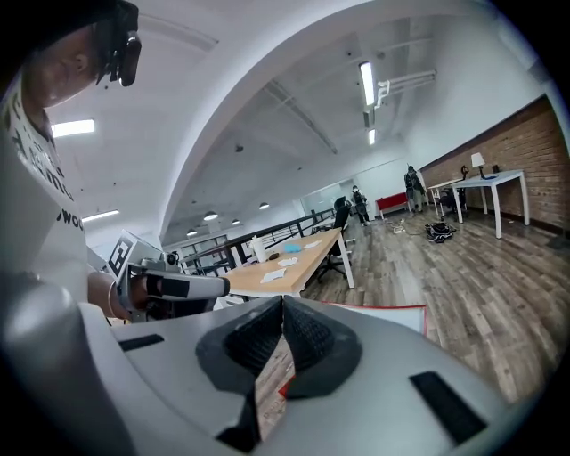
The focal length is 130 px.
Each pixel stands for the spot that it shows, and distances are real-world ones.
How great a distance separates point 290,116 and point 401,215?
4.760 m

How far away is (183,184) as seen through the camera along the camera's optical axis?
182.9 centimetres

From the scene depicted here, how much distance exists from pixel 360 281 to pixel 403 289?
0.544 m

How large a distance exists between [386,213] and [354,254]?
3653mm

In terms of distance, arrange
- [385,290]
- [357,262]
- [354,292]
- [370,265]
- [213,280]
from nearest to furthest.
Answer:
[213,280] < [385,290] < [354,292] < [370,265] < [357,262]

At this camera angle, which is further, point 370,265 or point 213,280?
point 370,265

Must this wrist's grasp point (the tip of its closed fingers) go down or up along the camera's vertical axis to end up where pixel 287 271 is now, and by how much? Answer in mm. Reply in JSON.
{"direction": "down", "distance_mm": 145}

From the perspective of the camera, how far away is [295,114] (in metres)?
2.597

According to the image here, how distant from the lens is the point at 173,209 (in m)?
2.528

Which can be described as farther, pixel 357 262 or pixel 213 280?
pixel 357 262

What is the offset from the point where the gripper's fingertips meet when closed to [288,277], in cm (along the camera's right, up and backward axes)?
(2.4, -15.1, -46.6)

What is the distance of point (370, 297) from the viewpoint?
1.167 metres

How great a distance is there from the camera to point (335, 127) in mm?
3519

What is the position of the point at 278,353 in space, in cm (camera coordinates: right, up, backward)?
(-5.0, -101.6, -89.0)

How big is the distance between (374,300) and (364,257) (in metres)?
1.170

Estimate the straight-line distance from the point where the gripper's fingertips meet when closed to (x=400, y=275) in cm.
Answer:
185.4

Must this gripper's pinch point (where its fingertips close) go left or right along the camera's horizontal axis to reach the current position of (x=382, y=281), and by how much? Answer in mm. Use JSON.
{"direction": "right", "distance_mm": 1155}

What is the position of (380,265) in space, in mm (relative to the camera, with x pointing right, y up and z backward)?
(1388, -503, -1666)

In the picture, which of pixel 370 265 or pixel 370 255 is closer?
pixel 370 265

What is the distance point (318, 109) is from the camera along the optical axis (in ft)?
8.525

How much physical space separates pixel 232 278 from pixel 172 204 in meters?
2.530

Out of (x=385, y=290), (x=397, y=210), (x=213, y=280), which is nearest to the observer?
(x=213, y=280)

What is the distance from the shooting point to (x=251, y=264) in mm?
1112

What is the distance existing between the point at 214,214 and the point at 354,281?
15.630 ft

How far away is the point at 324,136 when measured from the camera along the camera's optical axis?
152.74 inches

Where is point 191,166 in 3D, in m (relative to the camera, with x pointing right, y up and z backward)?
(-1.253, 0.873, -1.493)

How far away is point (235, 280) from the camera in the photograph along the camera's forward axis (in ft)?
2.692
